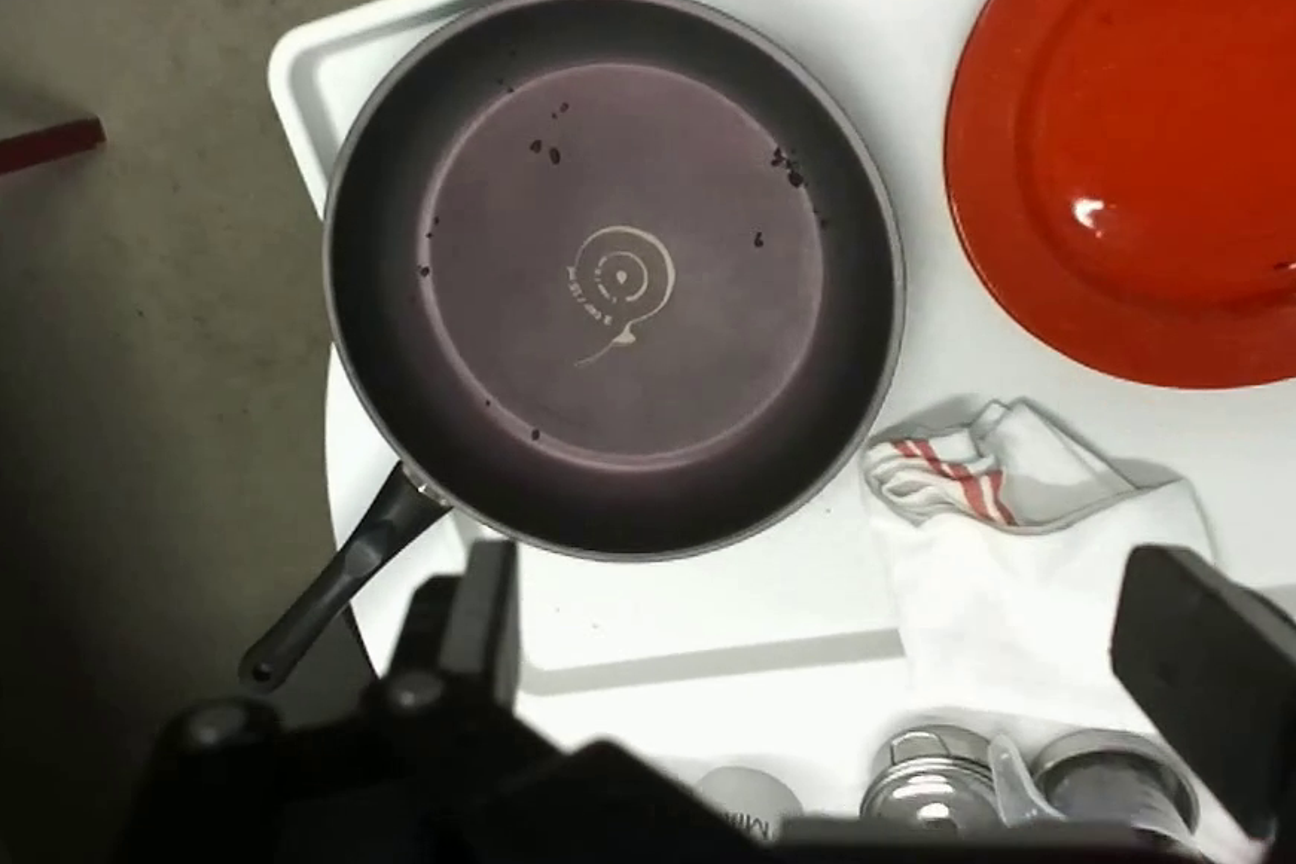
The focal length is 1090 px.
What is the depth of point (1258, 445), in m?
0.585
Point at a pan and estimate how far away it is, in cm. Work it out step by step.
Location: (622, 356)
Endpoints: (329, 315), (871, 418)
Size in pixels = √((871 - 329)² + (418 - 315)²) = 552 px
Actual size ≈ 31.1 cm
Depth = focal length × actual size / size in pixels = 1090 × 31.1 / 552 = 61.4 cm
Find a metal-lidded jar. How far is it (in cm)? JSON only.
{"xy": [936, 778], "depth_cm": 71.4}
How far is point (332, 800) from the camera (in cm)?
10.8
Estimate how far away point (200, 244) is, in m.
1.510
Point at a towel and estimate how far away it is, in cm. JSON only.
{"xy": [1031, 580], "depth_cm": 62.8}
